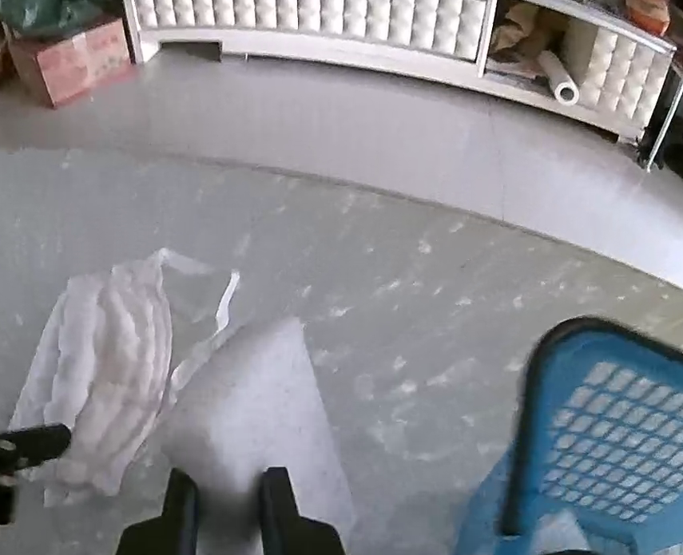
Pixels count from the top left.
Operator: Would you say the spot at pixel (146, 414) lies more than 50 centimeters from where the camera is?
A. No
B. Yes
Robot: A.
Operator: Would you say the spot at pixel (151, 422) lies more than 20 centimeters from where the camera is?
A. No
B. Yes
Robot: B.
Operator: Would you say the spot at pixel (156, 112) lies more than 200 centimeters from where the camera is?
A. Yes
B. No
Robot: B.
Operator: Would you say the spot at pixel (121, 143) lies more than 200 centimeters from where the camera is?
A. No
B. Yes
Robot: A.
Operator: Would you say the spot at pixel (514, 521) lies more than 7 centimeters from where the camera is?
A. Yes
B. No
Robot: A.
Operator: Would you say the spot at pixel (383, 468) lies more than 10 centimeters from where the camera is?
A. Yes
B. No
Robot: A.
